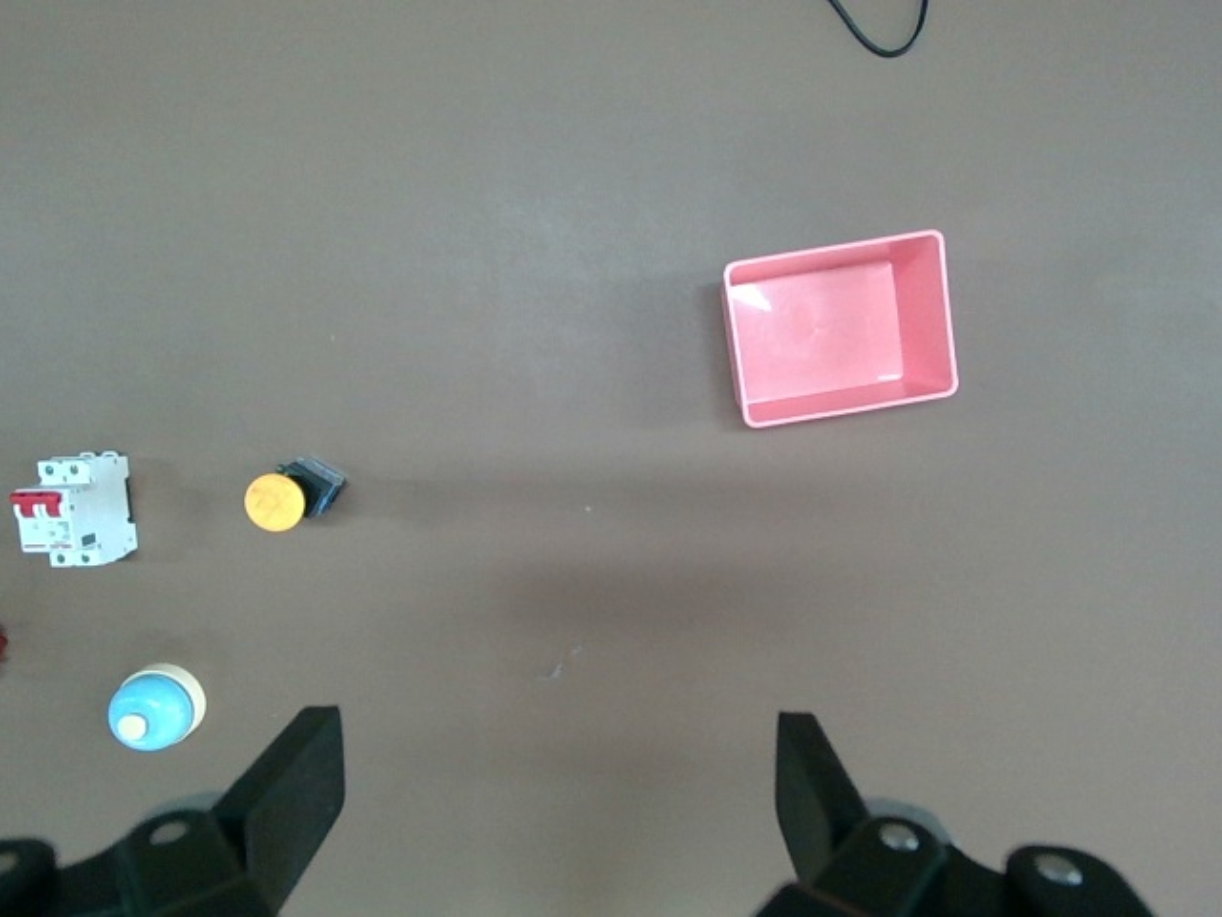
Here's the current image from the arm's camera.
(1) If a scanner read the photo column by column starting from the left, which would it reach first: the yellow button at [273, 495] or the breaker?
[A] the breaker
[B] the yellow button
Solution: A
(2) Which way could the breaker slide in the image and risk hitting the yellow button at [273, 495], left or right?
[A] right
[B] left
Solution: A
